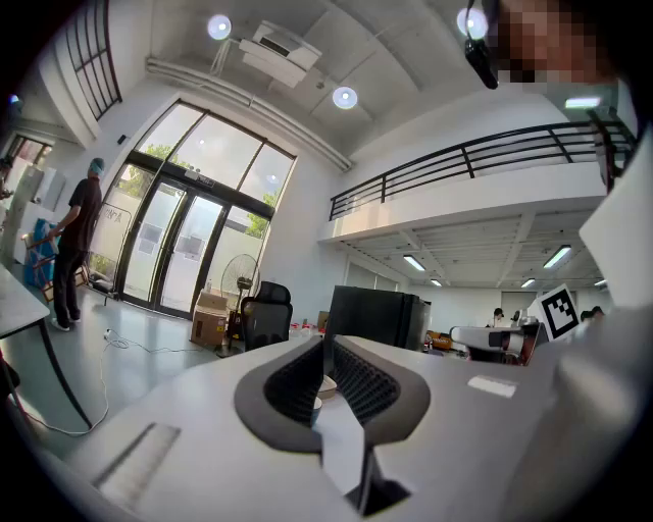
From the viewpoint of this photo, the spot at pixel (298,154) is 3.50 metres away.
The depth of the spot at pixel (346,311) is 0.66 metres.
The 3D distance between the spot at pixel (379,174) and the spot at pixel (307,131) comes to 2.05 metres.
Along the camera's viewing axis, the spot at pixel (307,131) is 3.06 metres out.
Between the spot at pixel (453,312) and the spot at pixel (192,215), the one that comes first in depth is the spot at pixel (192,215).
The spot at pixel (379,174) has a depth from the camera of 2.90 metres.
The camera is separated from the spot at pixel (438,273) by 4.12 metres.
